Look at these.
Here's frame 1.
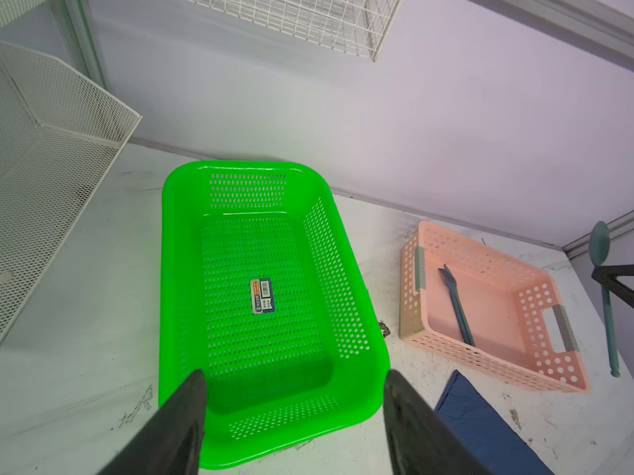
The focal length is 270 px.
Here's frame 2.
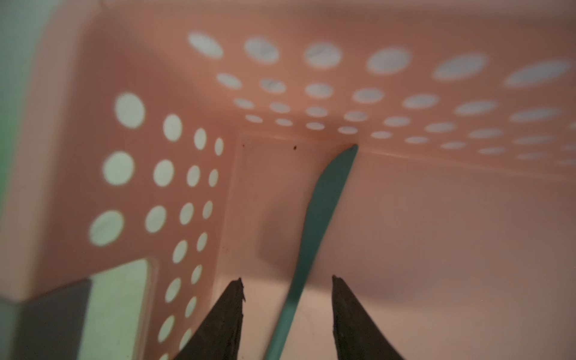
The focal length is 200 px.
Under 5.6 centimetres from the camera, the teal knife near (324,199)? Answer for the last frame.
nope
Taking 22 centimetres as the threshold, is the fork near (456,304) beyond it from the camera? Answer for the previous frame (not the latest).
yep
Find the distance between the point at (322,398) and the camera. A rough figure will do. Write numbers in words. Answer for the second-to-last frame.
thirty-six centimetres
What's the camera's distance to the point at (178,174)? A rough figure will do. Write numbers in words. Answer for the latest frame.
seven centimetres
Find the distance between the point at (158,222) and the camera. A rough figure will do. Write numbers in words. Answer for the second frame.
seven centimetres
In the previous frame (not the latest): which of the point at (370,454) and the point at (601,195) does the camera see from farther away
the point at (601,195)
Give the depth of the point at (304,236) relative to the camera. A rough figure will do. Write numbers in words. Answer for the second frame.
eleven centimetres
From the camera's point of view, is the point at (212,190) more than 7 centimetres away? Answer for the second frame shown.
yep
